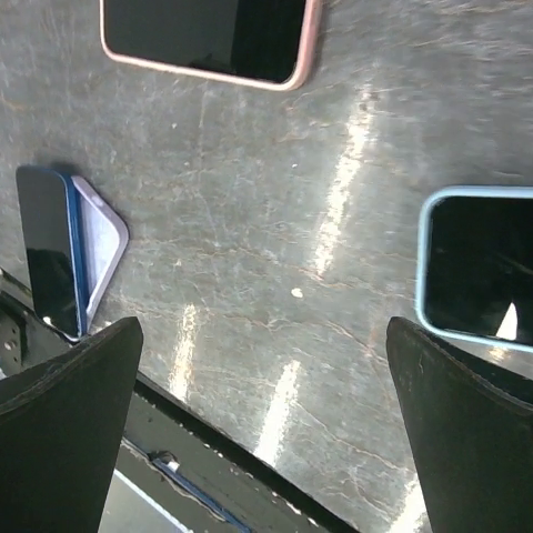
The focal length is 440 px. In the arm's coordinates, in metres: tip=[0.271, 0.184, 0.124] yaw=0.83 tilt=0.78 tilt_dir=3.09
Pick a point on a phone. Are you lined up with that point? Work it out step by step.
Phone: at (49, 250)
Going straight down, the gripper lands at: (371, 254)
Error right in the image: about -0.275 m
Error up in the image: about -0.028 m
Image right, in the arm's axes = (cos(yaw), sin(yaw)) = (cos(0.83), sin(0.83)) = (0.675, 0.738)
Image up, in the arm's axes = (-sin(yaw), cos(yaw)) = (-0.738, 0.675)
Move = error right * image right + error up * image up = -0.275 * (0.675, 0.738) + (-0.028) * (-0.738, 0.675) = (-0.165, -0.222) m
New position = tip + move = (0.271, 0.184) + (-0.165, -0.222) = (0.106, -0.038) m
Distance to move = sqrt((-0.165)^2 + (-0.222)^2) = 0.277 m
Lined up (within 0.02 m)? 0.277 >= 0.02, so no
